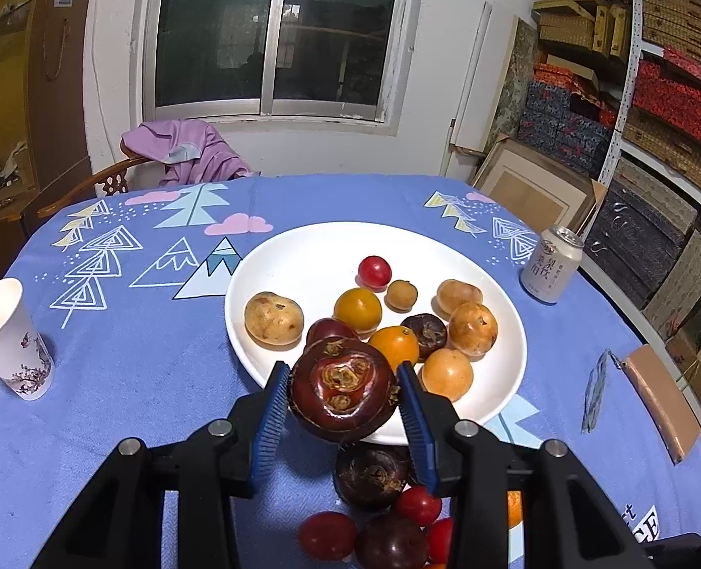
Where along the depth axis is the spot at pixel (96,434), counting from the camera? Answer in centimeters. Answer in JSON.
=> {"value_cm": 14.3}
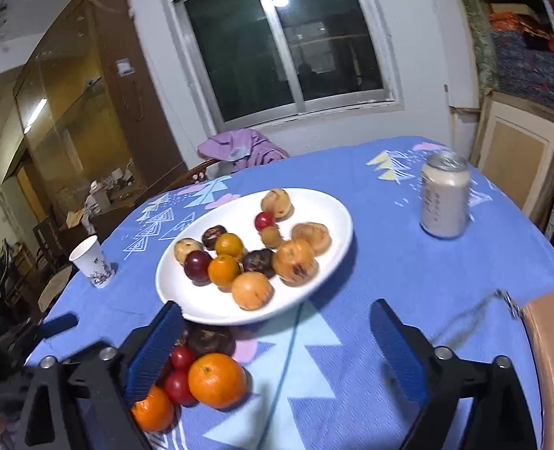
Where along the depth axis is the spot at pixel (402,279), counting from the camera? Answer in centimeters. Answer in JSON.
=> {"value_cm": 22.3}
